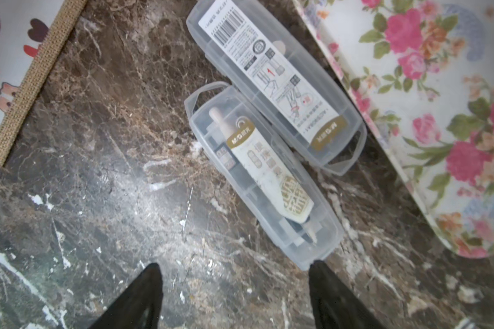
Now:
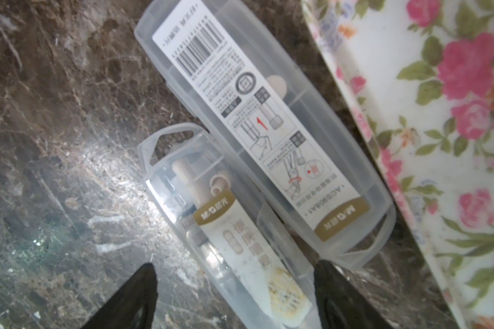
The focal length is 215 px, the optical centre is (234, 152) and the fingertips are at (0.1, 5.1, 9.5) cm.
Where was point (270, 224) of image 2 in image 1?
[280, 146]
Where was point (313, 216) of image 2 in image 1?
[309, 133]
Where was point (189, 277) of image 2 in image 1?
[220, 204]
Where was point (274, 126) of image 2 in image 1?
[279, 73]
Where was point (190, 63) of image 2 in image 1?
[223, 37]
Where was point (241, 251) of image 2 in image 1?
[260, 165]
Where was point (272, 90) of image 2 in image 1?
[276, 49]
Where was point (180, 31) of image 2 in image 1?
[216, 18]
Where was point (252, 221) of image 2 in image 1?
[267, 142]
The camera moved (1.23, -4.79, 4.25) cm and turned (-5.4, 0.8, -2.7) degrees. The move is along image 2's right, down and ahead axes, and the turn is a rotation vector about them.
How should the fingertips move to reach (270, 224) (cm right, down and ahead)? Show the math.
In image 1: (280, 146)
Lens distortion: small
With the camera's turn undone = (280, 146) rotated by (5.4, -0.8, 2.7) degrees = (278, 128)
Parallax in y = 128 - 224 = -96 px
Pixels from centre = 128 - 152 = -24 px
Depth = (focal length × move down - pixels from centre × move ahead) / parallax = (215 × (-4.79) - (-24) × 4.25) / (-96) = (-1029.85 - (-102)) / (-96) = -927.85 / (-96) = 9.7 cm
Right of the camera ≈ 1.6 cm
Down from the camera ≈ 3.0 cm
From the fingertips = (right, down, depth) - fingertips = (1.6, 3.0, 9.7) - (0.1, 5.1, 9.5) = (1.5, -2.1, 0.2) cm
Between the fingers? maybe
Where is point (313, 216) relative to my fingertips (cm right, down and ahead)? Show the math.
In image 1: (309, 133)
Lens distortion: small
With the camera's turn undone = (309, 133) rotated by (5.4, -0.8, 2.7) degrees = (308, 116)
Parallax in y = 116 - 216 = -100 px
Pixels from centre = 116 - 152 = -36 px
Depth = (focal length × move down - pixels from centre × move ahead) / parallax = (215 × (-4.79) - (-36) × 4.25) / (-100) = (-1029.85 - (-153)) / (-100) = -876.85 / (-100) = 8.8 cm
Right of the camera ≈ 3.2 cm
Down from the camera ≈ 2.4 cm
From the fingertips = (right, down, depth) - fingertips = (3.2, 2.4, 8.8) - (0.1, 5.1, 9.5) = (3.1, -2.7, -0.7) cm
Between the fingers? no
